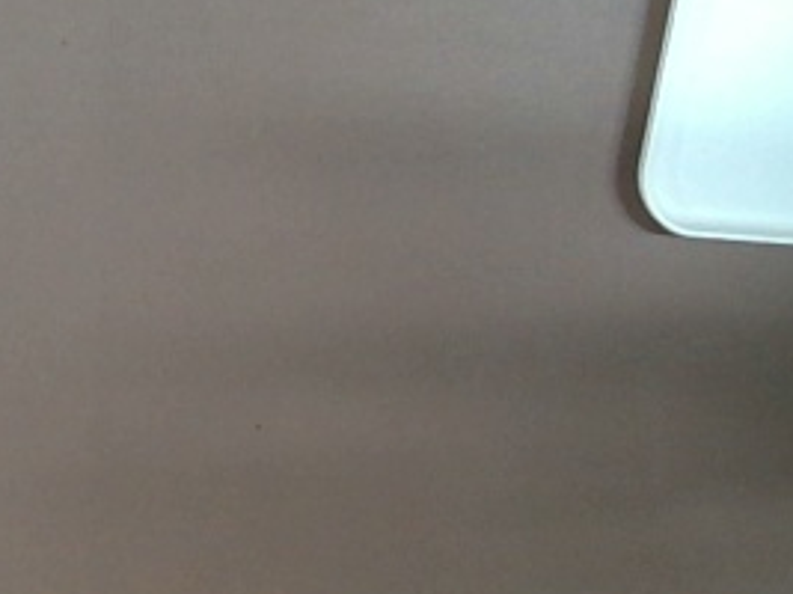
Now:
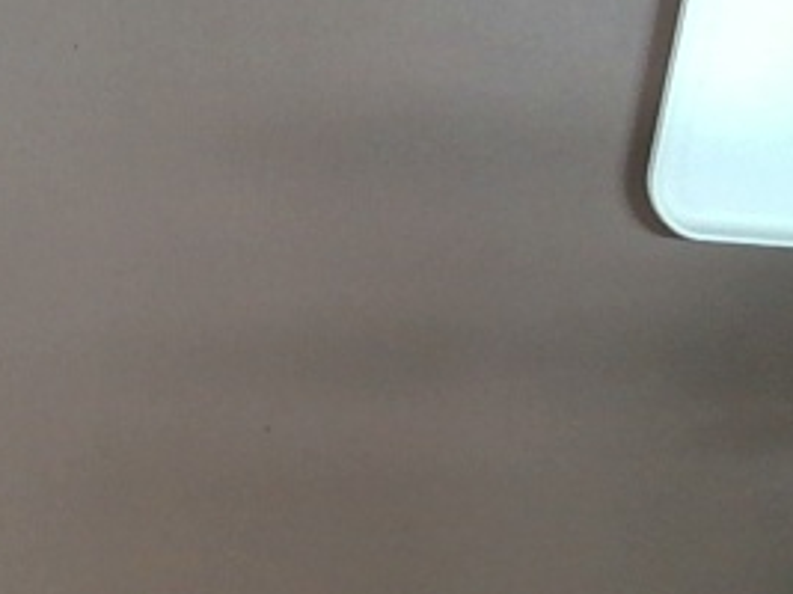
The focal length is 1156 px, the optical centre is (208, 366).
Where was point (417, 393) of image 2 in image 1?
[409, 390]
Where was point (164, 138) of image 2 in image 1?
[154, 134]
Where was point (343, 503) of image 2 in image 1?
[335, 500]
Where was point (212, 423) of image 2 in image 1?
[203, 420]
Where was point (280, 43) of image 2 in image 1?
[270, 39]
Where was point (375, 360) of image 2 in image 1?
[367, 357]
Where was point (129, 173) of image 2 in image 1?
[119, 170]
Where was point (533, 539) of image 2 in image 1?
[526, 536]
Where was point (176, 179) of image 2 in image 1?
[166, 176]
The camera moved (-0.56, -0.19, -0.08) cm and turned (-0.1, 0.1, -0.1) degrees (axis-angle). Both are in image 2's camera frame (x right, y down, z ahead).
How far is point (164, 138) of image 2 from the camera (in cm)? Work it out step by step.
Match in image 1: (154, 134)
Lens distortion: small
Corrected for the turn = (154, 134) rotated by (0.1, -0.1, 0.1) degrees = (152, 132)
Disparity in x = 152 - 164 = -12 px
Pixels from centre = 152 - 208 = -56 px
Depth = (focal length · move right - pixels from centre · move ahead) / disparity = (1156 · (-0.56) - (-56) · (-0.08)) / (-12) = (-647.36 - 4.48) / (-12) = -651.84 / (-12) = 54.3 cm
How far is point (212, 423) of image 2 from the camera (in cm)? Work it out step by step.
Match in image 1: (203, 420)
Lens distortion: small
Corrected for the turn = (203, 420) rotated by (0.1, -0.1, 0.1) degrees = (201, 418)
Disparity in x = 201 - 212 = -11 px
Pixels from centre = 201 - 208 = -7 px
Depth = (focal length · move right - pixels from centre · move ahead) / disparity = (1156 · (-0.56) - (-7) · (-0.08)) / (-11) = (-647.36 - 0.56) / (-11) = -647.92 / (-11) = 58.9 cm
